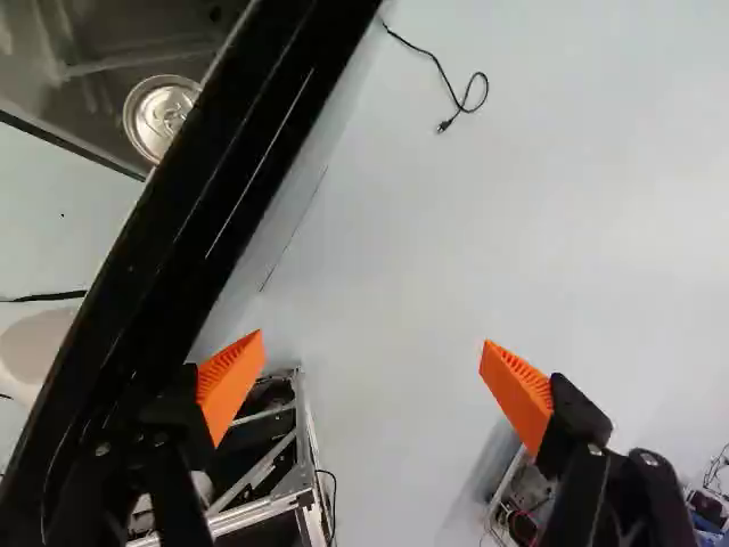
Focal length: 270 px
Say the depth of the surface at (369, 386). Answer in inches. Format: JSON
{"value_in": 41.3}
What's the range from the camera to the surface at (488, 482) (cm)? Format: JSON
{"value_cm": 131.1}
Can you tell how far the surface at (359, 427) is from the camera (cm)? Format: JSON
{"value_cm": 106.0}
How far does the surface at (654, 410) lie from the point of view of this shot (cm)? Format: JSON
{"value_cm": 164.2}
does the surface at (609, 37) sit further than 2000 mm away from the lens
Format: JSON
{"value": false}
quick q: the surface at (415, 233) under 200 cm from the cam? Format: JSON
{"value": true}
